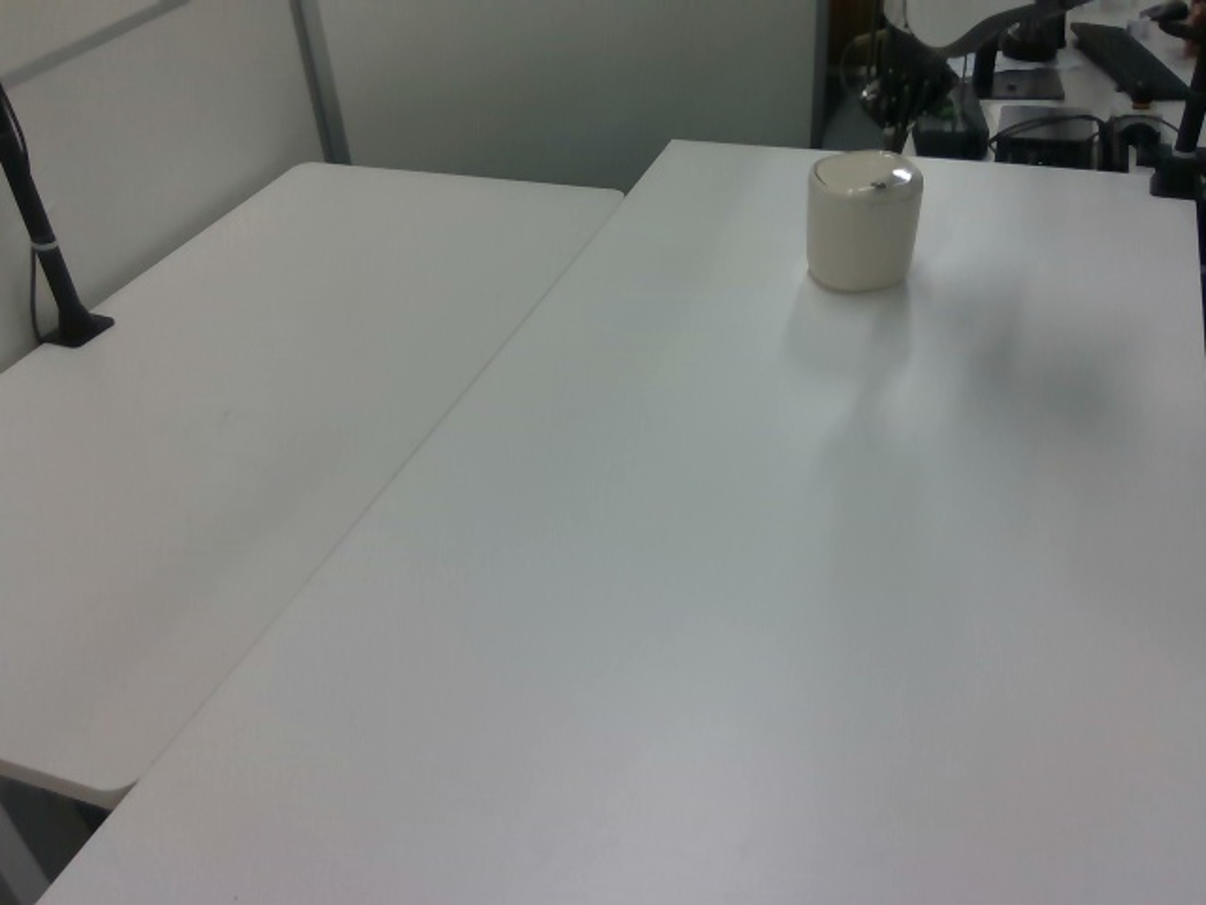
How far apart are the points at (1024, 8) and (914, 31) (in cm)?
11.3
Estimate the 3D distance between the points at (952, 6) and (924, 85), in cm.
25.6
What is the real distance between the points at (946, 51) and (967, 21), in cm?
4.2
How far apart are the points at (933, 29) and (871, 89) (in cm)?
23.0
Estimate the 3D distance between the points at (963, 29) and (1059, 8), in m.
0.093
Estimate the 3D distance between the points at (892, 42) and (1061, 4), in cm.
28.5
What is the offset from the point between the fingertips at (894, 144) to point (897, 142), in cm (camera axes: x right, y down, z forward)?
0.0, 0.2, -1.8
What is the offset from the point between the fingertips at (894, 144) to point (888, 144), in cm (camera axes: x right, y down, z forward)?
-1.1, 0.4, -1.5
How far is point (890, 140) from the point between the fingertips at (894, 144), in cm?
2.1
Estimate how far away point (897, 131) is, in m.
1.375
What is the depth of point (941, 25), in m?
1.082
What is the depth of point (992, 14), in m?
1.049
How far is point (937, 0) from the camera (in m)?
1.072
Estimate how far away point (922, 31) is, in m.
1.101
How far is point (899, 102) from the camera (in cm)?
132.8
